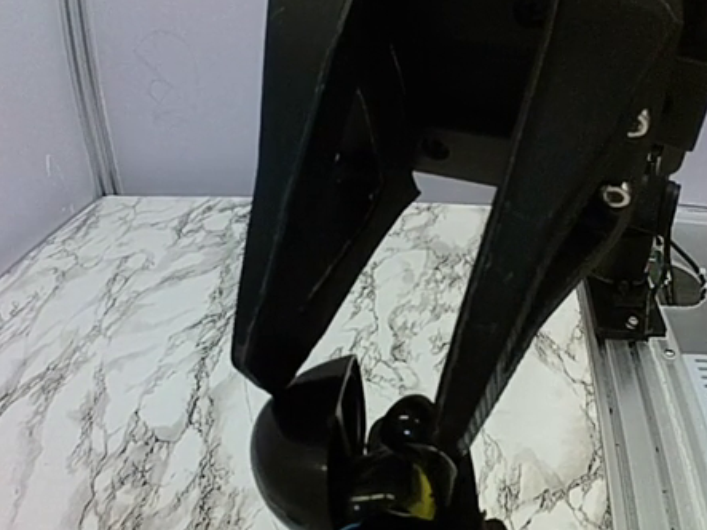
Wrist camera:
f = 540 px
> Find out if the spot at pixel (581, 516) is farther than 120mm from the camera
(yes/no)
Yes.
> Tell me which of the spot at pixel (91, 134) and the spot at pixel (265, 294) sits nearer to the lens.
The spot at pixel (265, 294).
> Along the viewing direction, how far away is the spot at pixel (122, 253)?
~647mm.
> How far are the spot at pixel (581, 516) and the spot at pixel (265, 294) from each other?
~300mm.
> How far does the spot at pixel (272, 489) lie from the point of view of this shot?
~78mm.
